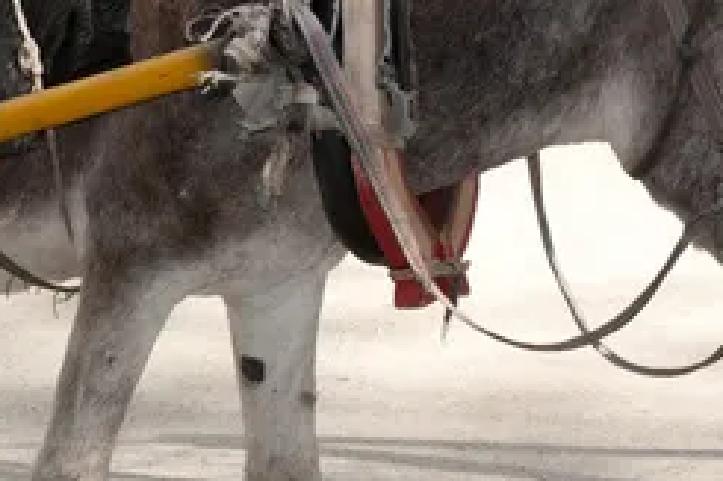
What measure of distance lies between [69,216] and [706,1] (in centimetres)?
137

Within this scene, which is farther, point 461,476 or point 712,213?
point 461,476

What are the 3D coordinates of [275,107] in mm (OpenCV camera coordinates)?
(-162, -251, 4707)

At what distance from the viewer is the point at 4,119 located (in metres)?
4.72

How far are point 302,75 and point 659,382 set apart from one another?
3146 millimetres

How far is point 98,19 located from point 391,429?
252 cm

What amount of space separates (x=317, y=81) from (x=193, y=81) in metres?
0.23

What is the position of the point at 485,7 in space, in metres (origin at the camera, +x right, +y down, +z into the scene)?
(0.24, -0.44, 4.77)

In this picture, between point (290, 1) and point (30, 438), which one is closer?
point (290, 1)

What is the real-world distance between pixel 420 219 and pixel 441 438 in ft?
7.74

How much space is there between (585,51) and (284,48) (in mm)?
582

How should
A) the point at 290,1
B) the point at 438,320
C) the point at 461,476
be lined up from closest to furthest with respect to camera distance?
the point at 290,1 → the point at 461,476 → the point at 438,320

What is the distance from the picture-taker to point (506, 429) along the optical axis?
283 inches

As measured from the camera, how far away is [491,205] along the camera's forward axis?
9482mm

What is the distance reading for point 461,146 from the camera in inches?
192

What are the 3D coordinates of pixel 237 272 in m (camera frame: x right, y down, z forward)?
(-0.25, 0.06, 4.93)

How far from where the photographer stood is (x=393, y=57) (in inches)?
186

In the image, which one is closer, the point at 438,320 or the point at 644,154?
the point at 644,154

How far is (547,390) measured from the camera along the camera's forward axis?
7.52 m

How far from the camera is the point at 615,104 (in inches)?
188

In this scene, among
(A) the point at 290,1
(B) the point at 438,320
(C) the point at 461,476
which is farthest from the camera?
(B) the point at 438,320

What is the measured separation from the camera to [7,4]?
16.4ft

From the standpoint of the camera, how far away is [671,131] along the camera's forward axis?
15.4ft
